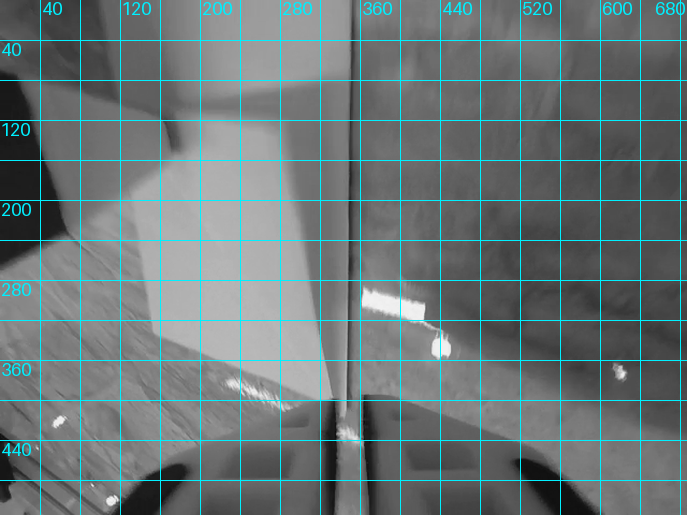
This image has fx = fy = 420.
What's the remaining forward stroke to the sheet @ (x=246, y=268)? 2.2 inches
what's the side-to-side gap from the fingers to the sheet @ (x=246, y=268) left 1.3 inches
